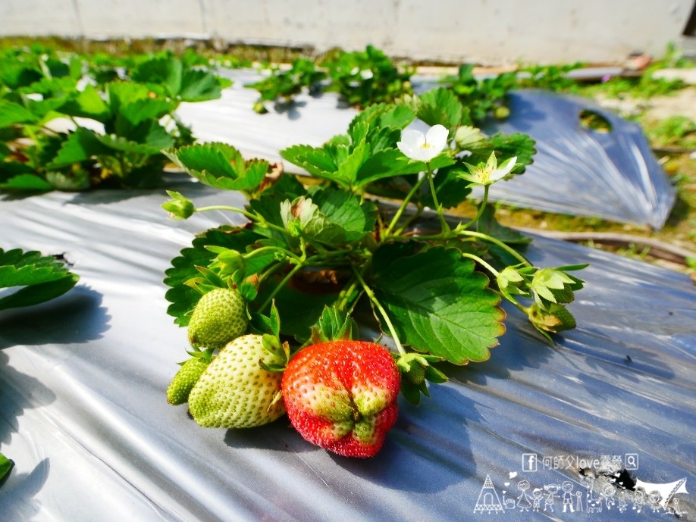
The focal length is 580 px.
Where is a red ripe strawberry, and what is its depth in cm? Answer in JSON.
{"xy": [343, 395], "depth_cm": 19.7}
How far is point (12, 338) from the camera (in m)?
0.276
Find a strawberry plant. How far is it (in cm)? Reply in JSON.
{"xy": [363, 264], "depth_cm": 28.1}
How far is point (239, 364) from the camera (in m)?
0.213
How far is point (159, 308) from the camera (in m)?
0.294
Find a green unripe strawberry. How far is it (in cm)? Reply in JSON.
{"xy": [238, 387], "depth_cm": 21.2}
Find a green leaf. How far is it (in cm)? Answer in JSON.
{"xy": [438, 303], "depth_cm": 26.1}
